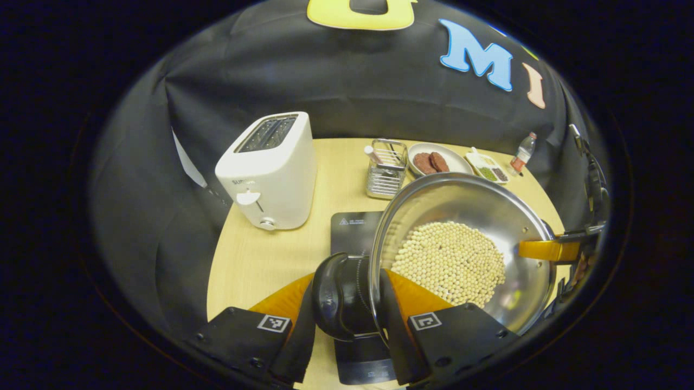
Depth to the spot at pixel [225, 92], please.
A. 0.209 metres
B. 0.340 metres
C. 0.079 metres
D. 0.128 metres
B

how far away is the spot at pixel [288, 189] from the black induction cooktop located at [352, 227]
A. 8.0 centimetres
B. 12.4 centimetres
B

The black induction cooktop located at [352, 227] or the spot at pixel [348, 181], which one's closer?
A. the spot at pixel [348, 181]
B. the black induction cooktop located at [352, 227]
B

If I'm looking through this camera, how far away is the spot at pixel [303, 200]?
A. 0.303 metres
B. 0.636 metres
A

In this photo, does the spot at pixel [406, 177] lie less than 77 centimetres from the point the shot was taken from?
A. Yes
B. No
A

